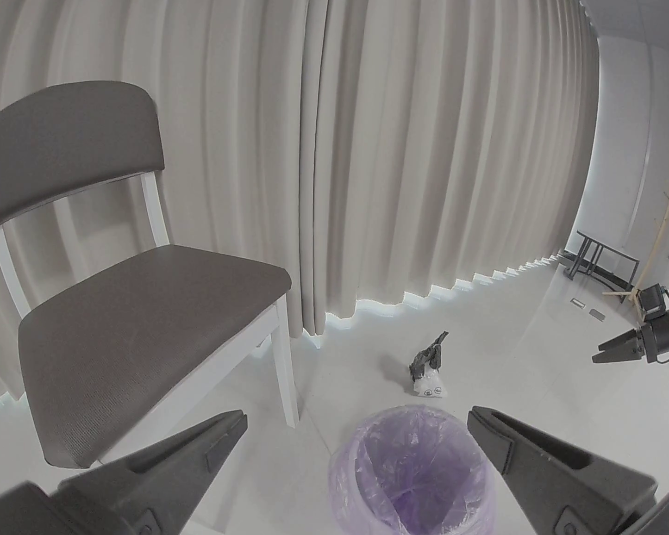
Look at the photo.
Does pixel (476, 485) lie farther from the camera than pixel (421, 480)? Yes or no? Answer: no
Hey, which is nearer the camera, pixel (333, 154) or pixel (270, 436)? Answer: pixel (270, 436)
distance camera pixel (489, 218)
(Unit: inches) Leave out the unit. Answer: 43.8
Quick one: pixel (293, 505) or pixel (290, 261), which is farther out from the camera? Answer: pixel (290, 261)
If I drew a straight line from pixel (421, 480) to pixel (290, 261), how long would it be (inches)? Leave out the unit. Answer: 26.0
